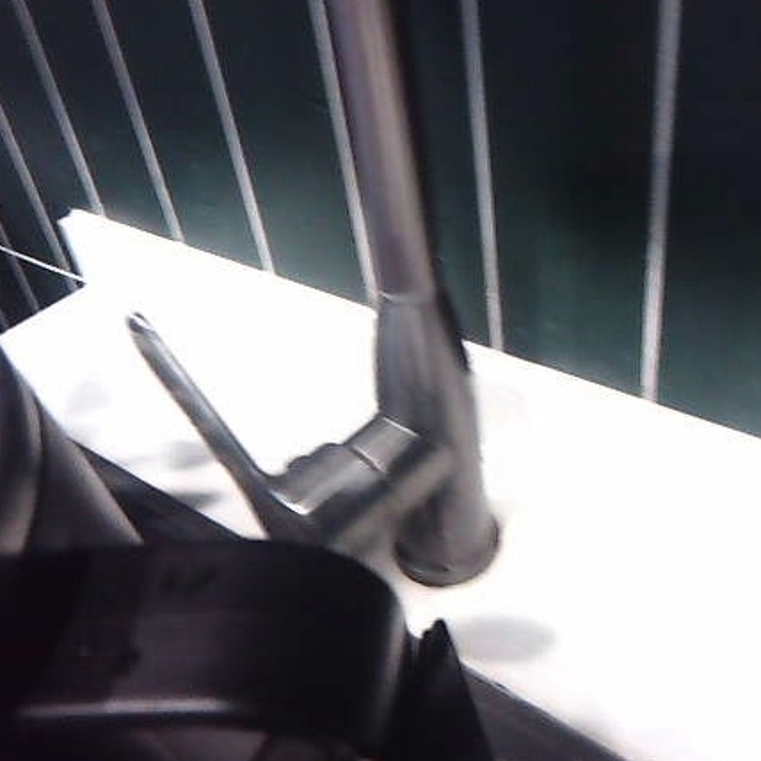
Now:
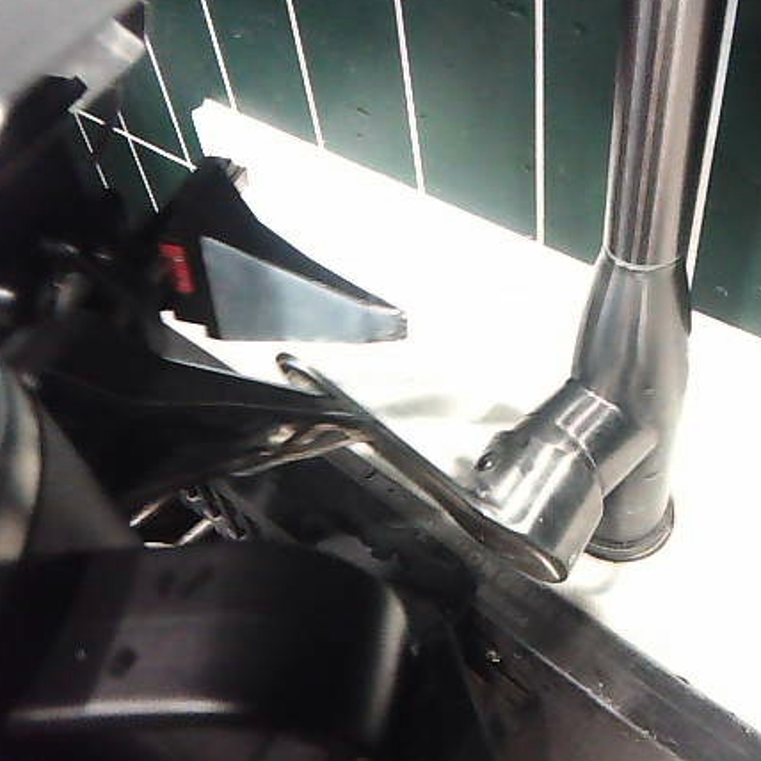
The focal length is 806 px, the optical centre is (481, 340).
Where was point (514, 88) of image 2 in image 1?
[328, 172]
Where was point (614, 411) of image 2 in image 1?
[410, 434]
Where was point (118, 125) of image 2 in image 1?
[2, 243]
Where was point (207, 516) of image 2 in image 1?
hidden
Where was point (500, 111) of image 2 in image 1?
[320, 193]
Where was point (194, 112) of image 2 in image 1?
[62, 221]
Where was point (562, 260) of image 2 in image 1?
hidden
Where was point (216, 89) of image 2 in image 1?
[84, 200]
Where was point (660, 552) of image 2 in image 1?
[486, 574]
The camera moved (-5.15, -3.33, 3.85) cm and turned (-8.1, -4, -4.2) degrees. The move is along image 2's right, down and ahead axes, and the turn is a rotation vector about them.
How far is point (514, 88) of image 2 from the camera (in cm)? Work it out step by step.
Same point in image 1: (328, 172)
Lens distortion: small
With the camera's turn undone = (328, 172) rotated by (8.1, 4, 4.2) degrees = (398, 42)
Shift in x = 398 − 514 = -116 px
Pixels from centre = 398 − 481 = -83 px
Depth = (focal length × move right − pixels from centre × move ahead) ÷ shift = (806 × (-5.15) − (-83) × 3.85) ÷ (-116) = (-4150.9 − (-319.55)) ÷ (-116) = -3831.35 ÷ (-116) = 33.0 cm
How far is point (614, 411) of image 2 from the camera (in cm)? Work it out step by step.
Same point in image 1: (410, 434)
Lens distortion: small
With the camera's turn undone = (410, 434) rotated by (8.1, 4, 4.2) degrees = (464, 316)
Shift in x = 464 − 614 = -150 px
Pixels from centre = 464 − 481 = -17 px
Depth = (focal length × move right − pixels from centre × move ahead) ÷ shift = (806 × (-5.15) − (-17) × 3.85) ÷ (-150) = (-4150.9 − (-65.45)) ÷ (-150) = -4085.45 ÷ (-150) = 27.2 cm
